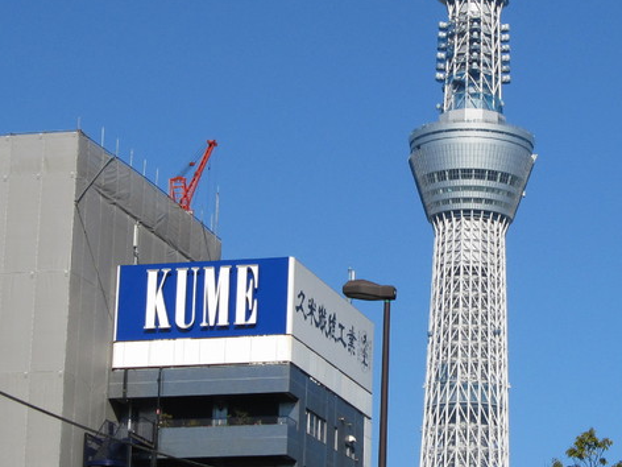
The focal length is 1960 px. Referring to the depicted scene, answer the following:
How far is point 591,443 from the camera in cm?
5462

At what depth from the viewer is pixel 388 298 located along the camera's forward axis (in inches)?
1766

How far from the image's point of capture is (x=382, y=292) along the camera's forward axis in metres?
44.6

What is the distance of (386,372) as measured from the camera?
149 ft
